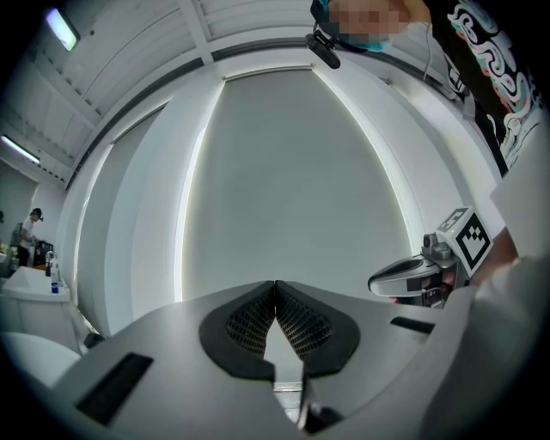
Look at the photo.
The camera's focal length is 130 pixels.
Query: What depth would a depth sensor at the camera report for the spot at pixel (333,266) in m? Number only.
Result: 0.335
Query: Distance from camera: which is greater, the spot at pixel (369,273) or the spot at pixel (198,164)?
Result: spot at pixel (198,164)
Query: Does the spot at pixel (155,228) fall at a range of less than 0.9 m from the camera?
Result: Yep
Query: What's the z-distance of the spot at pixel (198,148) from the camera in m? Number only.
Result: 0.568
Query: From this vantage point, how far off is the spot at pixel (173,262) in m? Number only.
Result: 0.396
